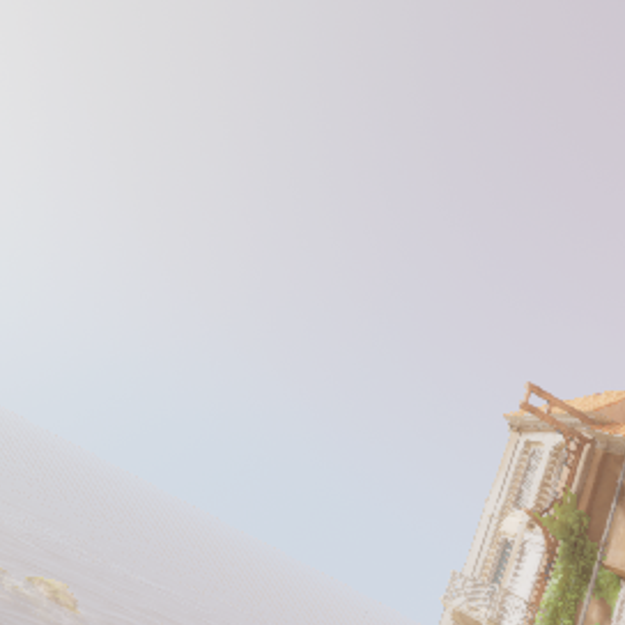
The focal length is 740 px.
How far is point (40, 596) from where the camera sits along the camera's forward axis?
63903 mm

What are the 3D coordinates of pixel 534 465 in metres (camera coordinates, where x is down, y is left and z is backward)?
(6.10, -9.28, -31.80)

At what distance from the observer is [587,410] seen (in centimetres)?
2903

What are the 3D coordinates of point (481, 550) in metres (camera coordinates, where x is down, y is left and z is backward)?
(9.61, -7.07, -32.29)

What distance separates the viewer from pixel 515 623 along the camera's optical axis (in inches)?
1112

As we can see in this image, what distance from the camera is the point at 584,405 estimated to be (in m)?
30.8

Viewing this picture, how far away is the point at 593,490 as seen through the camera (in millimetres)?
27873

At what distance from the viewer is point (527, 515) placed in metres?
30.4

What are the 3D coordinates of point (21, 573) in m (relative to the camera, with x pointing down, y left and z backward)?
(23.87, 27.34, -73.30)

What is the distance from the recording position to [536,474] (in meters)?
31.2

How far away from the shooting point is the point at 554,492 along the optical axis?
30.3m

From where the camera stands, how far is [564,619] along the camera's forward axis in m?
26.4
